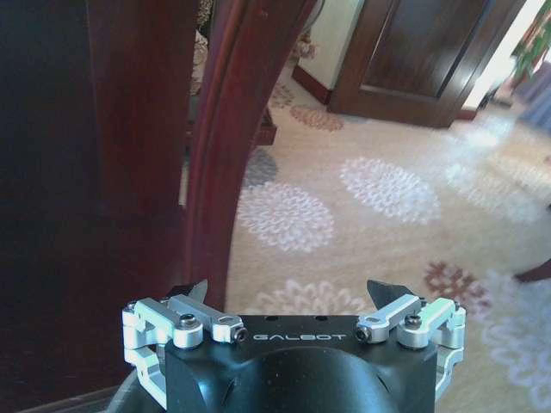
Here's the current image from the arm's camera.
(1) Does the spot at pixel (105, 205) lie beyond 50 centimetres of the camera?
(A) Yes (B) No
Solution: A
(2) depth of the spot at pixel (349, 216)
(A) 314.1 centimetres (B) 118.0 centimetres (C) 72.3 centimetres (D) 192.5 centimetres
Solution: B
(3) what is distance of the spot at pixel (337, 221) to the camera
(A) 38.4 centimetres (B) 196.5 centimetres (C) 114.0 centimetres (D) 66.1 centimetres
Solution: C
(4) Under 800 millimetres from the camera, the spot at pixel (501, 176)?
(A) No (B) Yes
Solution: A
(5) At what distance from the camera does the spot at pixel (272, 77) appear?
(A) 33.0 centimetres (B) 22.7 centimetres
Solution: A
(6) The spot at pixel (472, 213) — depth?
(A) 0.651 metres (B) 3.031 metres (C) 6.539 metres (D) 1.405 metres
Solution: D
